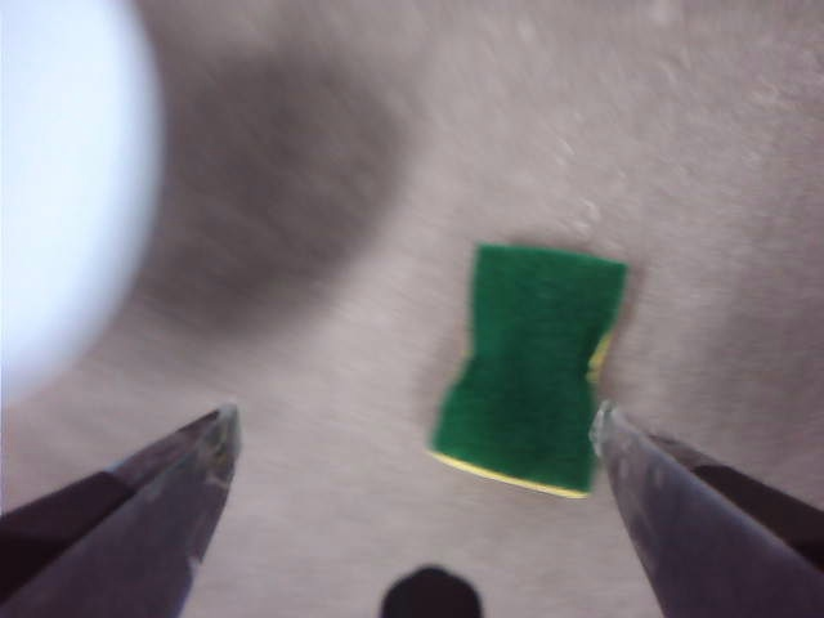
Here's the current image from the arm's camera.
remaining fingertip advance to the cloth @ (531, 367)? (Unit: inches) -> 4.1 inches
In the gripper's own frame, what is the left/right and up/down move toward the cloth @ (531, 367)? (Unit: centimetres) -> 4.7 centimetres to the right, 4.1 centimetres down
